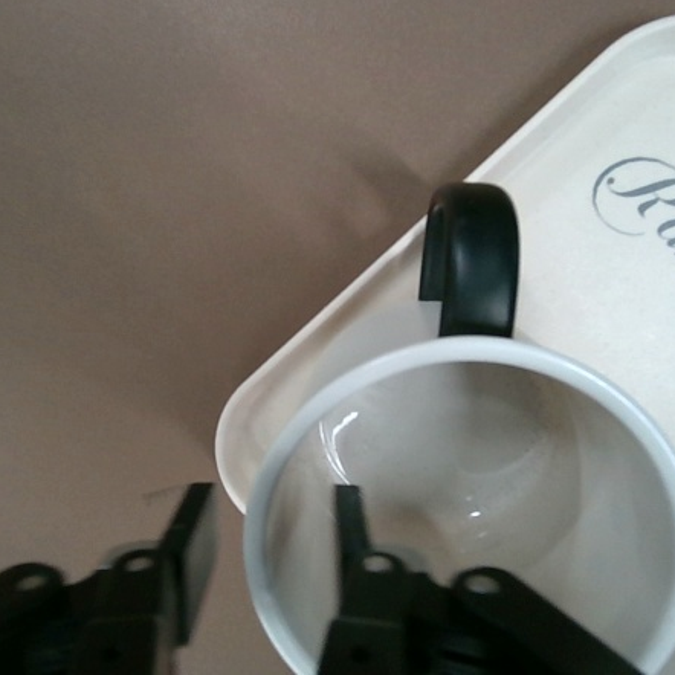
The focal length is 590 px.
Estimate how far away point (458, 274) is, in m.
0.124
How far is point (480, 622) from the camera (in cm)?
10.0
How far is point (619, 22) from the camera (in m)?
0.181
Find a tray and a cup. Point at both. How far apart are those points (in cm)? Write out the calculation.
Tray: at (648, 179), depth ≈ 18.6 cm
Cup: at (492, 452), depth ≈ 20.5 cm
Offset across the image ≈ 10.1 cm
Depth offset = 20.5 - 18.6 = 1.9 cm
Distance = sqrt(offset across the image^2 + depth offset^2) = sqrt(10.1^2 + 1.9^2) = 10.3 cm
